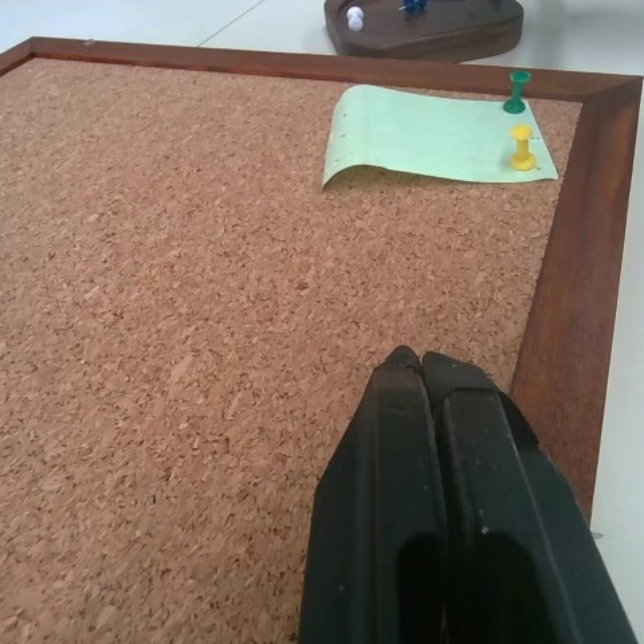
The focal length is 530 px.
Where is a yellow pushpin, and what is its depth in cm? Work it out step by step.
Location: (523, 161)
Edge pixels: (523, 125), (523, 171)
Size in pixels = 171 - 125 = 46 px
True size: about 1.3 cm
Distance = focal length * true size / size in pixels = 530 * 1.3 / 46 = 15.0 cm
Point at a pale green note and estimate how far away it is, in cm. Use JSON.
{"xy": [458, 140], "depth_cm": 17.0}
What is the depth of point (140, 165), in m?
0.178
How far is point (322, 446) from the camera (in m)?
0.101
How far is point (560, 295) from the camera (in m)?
0.120
